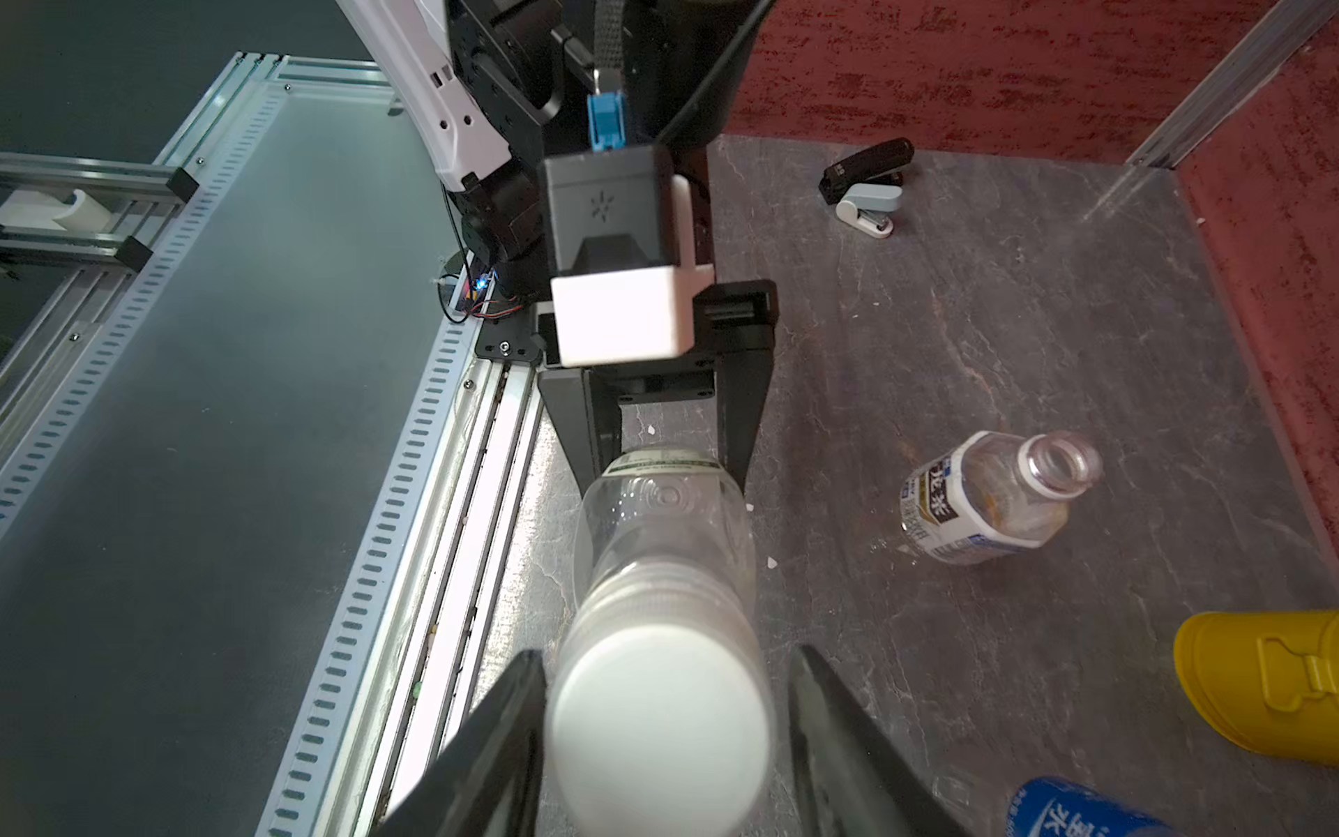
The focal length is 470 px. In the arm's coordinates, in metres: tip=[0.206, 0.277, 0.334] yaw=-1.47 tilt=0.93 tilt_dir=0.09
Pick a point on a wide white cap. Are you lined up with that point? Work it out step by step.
Wide white cap: at (660, 725)
Going straight down, the gripper lands at: (664, 677)
Offset right in the image ≈ -0.002 m
Offset up in the image ≈ -0.006 m
Image right, in the arm's axes = (cos(yaw), sin(yaw)) = (cos(-1.47), sin(-1.47)) = (0.101, -0.995)
Image up, in the arm's axes = (-sin(yaw), cos(yaw)) = (0.995, 0.101)
Move = offset right · image right + offset up · image up = -0.002 · (0.101, -0.995) + (-0.006) · (0.995, 0.101) = (-0.006, 0.001) m
New position = tip + move = (0.206, 0.277) + (-0.006, 0.001) = (0.200, 0.278) m
Length of the move = √((-0.006)² + 0.001²) = 0.006 m
Lined up (within 0.02 m)? 0.006 < 0.02, so yes
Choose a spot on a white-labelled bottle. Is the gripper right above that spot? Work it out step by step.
White-labelled bottle: at (984, 507)
Going straight down, the gripper lands at: (664, 677)
Offset right in the image ≈ 0.175 m
Offset up in the image ≈ 0.074 m
Image right, in the arm's axes = (cos(yaw), sin(yaw)) = (cos(-1.47), sin(-1.47)) = (0.101, -0.995)
Image up, in the arm's axes = (-sin(yaw), cos(yaw)) = (0.995, 0.101)
Move = offset right · image right + offset up · image up = 0.175 · (0.101, -0.995) + 0.074 · (0.995, 0.101) = (0.091, -0.167) m
New position = tip + move = (0.206, 0.277) + (0.091, -0.167) = (0.297, 0.110) m
Length of the move = √(0.091² + (-0.167)²) = 0.190 m
Lined up (within 0.02 m)? 0.190 ≥ 0.02, so no
